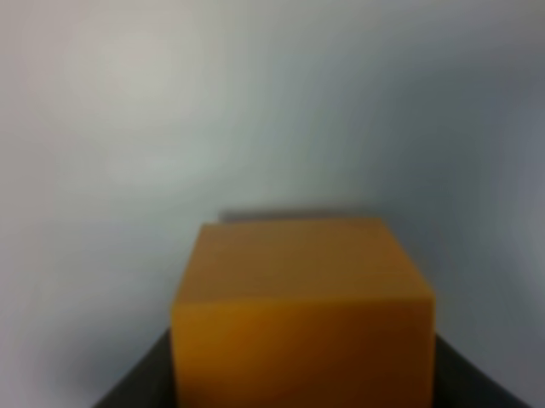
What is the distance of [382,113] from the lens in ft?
0.403

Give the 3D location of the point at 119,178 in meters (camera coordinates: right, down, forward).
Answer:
(-0.037, -0.006, 0.124)

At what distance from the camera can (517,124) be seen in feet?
0.420

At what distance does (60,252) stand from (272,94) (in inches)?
2.55

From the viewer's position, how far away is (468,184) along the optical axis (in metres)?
0.130

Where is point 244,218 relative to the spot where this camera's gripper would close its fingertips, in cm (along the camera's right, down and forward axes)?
(-1.0, -2.6, 1.1)

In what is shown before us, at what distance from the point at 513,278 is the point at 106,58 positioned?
0.114 m

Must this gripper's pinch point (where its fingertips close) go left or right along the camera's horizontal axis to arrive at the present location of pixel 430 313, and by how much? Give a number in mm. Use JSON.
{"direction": "right", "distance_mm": 26}

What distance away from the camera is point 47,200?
12.4 cm

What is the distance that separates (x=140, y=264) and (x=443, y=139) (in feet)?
0.266

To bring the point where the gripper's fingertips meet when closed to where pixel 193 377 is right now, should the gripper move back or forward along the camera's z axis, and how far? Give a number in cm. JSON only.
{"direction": "back", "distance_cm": 2.3}

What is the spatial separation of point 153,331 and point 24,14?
81 millimetres

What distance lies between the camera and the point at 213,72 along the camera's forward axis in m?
0.120

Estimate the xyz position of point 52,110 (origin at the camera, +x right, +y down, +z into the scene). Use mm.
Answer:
(-51, -22, 120)

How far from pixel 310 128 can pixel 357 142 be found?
1.2 centimetres

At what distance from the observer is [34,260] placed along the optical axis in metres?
0.128

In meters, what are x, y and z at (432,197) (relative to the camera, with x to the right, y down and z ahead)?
(0.040, -0.002, 0.131)

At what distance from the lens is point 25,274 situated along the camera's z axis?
5.08 inches

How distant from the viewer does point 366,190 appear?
0.426ft

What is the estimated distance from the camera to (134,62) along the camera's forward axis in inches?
4.67

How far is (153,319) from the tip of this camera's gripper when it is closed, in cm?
3.8

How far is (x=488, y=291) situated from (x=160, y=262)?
0.281 feet
